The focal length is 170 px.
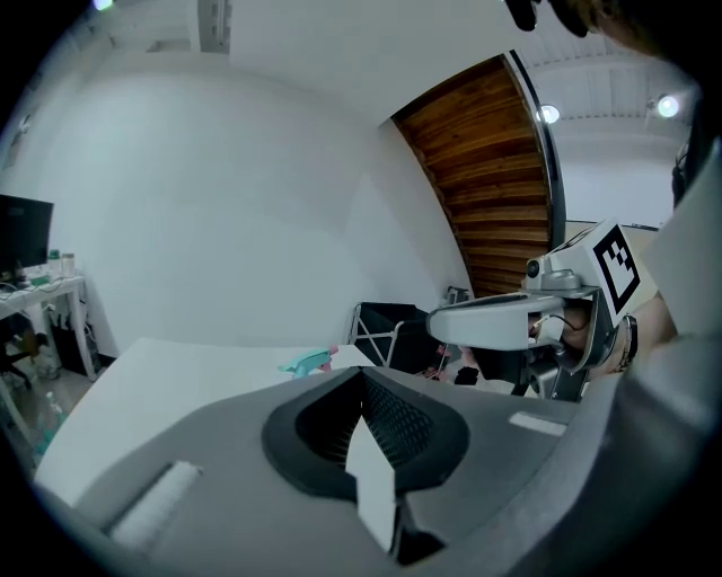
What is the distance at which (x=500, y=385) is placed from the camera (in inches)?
61.26

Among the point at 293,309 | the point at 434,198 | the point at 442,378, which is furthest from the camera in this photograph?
the point at 434,198

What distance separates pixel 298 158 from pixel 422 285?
5.776 ft

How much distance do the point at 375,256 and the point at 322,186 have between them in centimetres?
73.3

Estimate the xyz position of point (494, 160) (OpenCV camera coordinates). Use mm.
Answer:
(1255, -1170, 1119)

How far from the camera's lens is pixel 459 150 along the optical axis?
1.238 m

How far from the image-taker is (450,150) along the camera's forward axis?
4.323 feet

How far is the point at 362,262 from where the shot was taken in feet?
4.763

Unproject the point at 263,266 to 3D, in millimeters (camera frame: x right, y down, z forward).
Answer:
(-654, -125, 1046)

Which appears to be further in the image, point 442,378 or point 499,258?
point 499,258

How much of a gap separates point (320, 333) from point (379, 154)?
5.520 ft

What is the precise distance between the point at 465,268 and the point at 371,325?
2.083 m

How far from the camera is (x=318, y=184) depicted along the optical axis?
3.702 feet

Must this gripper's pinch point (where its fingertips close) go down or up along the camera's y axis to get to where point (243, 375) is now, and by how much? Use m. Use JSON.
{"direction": "down", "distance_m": 0.192}

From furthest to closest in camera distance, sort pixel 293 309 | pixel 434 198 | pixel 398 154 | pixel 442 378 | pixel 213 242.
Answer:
pixel 434 198 > pixel 442 378 > pixel 398 154 > pixel 293 309 > pixel 213 242

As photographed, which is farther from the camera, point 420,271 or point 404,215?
point 420,271

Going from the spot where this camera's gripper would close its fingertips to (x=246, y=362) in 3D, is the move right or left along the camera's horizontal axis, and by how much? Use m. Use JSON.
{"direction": "left", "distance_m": 0.352}

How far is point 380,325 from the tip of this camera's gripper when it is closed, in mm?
1119

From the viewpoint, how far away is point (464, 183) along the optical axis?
1503 mm

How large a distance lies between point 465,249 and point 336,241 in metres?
1.997

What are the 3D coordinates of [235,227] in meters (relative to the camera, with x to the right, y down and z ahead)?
(-0.798, -0.370, 0.903)

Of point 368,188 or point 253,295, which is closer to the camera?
point 253,295

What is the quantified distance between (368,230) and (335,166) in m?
0.591

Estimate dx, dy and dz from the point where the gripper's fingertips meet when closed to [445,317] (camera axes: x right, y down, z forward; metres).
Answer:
(0.059, -0.028, 0.015)

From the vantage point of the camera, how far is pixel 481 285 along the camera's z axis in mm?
2581

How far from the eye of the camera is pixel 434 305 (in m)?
2.161

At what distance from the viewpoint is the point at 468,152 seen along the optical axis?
1195 millimetres
